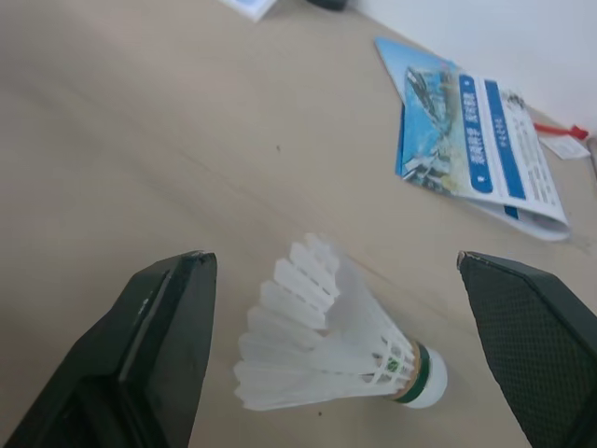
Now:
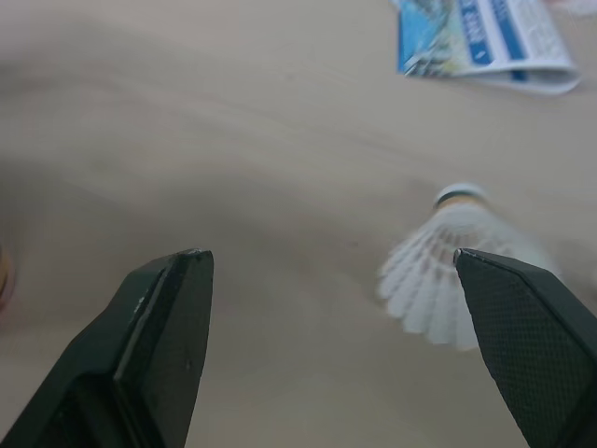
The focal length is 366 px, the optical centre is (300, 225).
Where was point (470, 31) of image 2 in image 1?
[472, 148]
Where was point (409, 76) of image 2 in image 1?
[407, 181]
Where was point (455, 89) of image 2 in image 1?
[452, 211]
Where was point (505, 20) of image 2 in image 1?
[505, 148]
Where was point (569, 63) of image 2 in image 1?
[562, 216]
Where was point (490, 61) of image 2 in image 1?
[489, 189]
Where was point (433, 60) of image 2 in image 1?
[432, 170]
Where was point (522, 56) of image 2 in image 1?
[520, 195]
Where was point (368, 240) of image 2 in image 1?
[336, 415]
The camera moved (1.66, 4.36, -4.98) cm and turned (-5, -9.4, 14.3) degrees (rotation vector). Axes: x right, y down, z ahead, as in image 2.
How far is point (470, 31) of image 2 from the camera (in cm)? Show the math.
Same point in image 1: (472, 148)
Lens distortion: small
Corrected for the turn = (472, 148) rotated by (5, 9.4, -14.3) degrees = (525, 51)
Disparity in x = 525 − 470 = 55 px
Pixels from centre = 525 − 300 = 225 px
Depth = (focal length × move right − pixels from centre × move ahead) / disparity = (366 × 1.66 − 225 × (-4.98)) / 55 = (607.56 − (-1120.5)) / 55 = 1728.06 / 55 = 31.4 cm
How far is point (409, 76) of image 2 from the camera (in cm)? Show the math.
Same point in image 1: (407, 181)
Lens distortion: small
Corrected for the turn = (407, 181) rotated by (5, 9.4, -14.3) degrees = (458, 109)
Disparity in x = 458 − 409 = 49 px
Pixels from centre = 458 − 300 = 158 px
Depth = (focal length × move right − pixels from centre × move ahead) / disparity = (366 × 1.66 − 158 × (-4.98)) / 49 = (607.56 − (-786.84)) / 49 = 1394.4 / 49 = 28.5 cm
